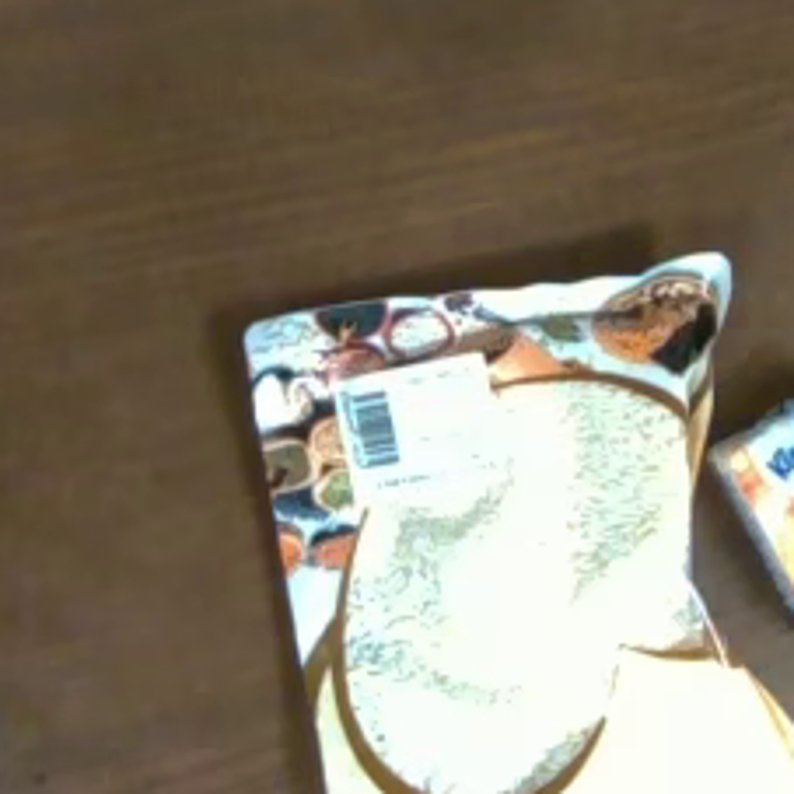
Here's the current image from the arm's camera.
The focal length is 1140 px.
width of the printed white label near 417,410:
48 mm
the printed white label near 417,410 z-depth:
357 mm
